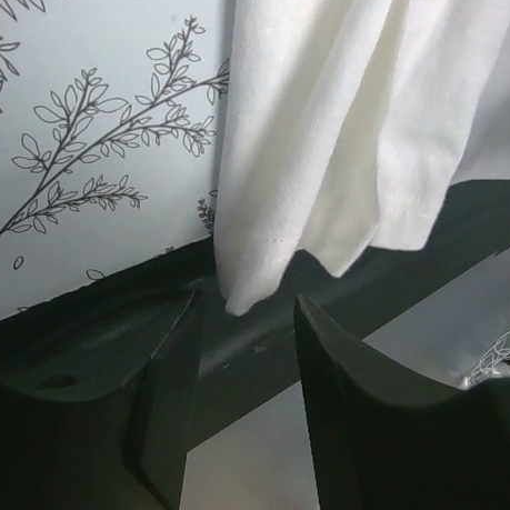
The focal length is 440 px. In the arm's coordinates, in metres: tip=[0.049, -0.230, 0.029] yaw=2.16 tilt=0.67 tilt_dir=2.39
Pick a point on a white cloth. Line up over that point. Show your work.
White cloth: pixel (352, 43)
Going straight down, the gripper lands at: (245, 300)
Error right in the picture ≈ 0.031 m
Error up in the picture ≈ 0.078 m
Picture right, in the arm's axes = (cos(yaw), sin(yaw)) = (cos(2.16), sin(2.16)) = (-0.556, 0.831)
Picture up, in the arm's axes = (-sin(yaw), cos(yaw)) = (-0.831, -0.556)
Move = error right × picture right + error up × picture up = 0.031 × (-0.556, 0.831) + 0.078 × (-0.831, -0.556) = (-0.082, -0.018) m
Goal = tip + move = (0.049, -0.230) + (-0.082, -0.018) = (-0.033, -0.248) m
Length of the move = √((-0.082)² + (-0.018)²) = 0.084 m
Lined up before the move (within 0.02 m)? 0.084 ≥ 0.02, so no
